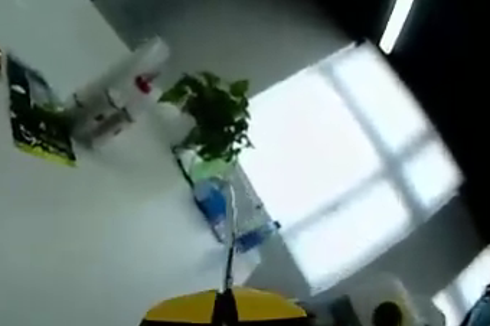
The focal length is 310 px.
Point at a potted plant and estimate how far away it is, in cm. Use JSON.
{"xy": [216, 103], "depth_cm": 115.4}
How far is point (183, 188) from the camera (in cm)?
94.6
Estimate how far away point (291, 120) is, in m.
2.626
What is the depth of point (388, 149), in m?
2.398
